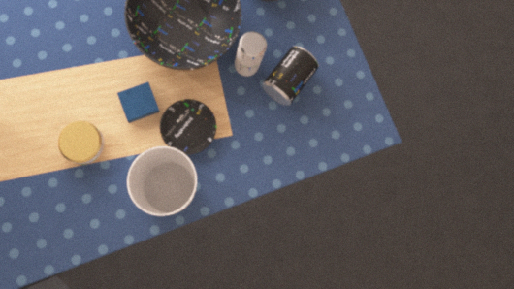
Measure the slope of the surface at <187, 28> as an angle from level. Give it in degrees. 0
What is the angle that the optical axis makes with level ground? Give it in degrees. 79
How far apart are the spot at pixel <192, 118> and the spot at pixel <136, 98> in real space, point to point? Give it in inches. 4.9
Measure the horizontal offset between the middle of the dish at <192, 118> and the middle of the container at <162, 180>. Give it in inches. 5.1
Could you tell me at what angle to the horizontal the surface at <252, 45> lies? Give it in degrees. 0
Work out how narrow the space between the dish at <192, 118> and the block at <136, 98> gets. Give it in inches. 0.4
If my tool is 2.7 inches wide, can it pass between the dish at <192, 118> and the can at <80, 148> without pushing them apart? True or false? true
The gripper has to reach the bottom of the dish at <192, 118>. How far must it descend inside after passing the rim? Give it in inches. 0.6
